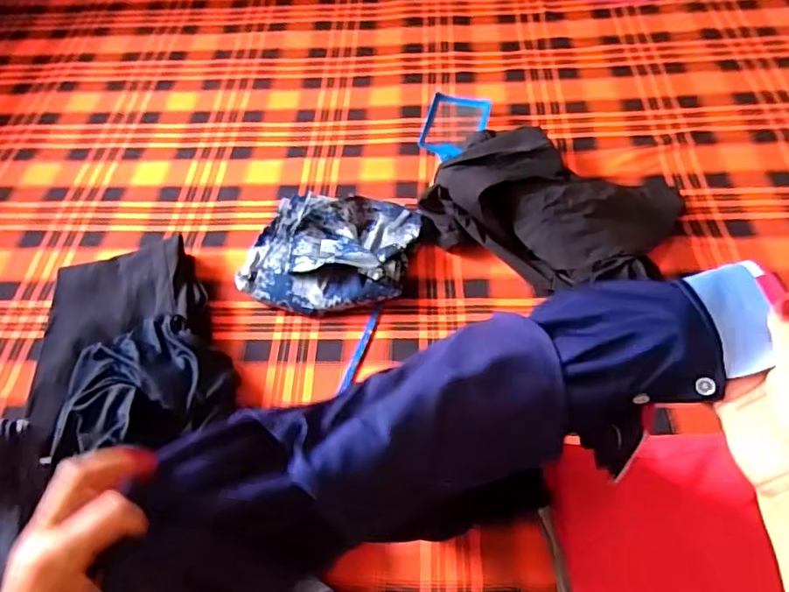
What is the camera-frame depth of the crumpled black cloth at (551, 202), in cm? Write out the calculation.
Edge pixels: (434, 179), (660, 274)
Actual size across the line of sight ~ 42.7 cm
Apparent size = sqrt((660 - 434)**2 + (274 - 179)**2) = 245 px
Focal length ~ 570 px
Distance from the camera = focal length * actual size / apparent size = 570 * 42.7 / 245 = 99.3 cm
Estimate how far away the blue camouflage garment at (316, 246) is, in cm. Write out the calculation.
Edge pixels: (237, 270), (406, 270)
Actual size across the line of sight ~ 29.4 cm
Apparent size = 406 - 237 = 169 px
Distance from the camera = focal length * actual size / apparent size = 570 * 29.4 / 169 = 99.2 cm
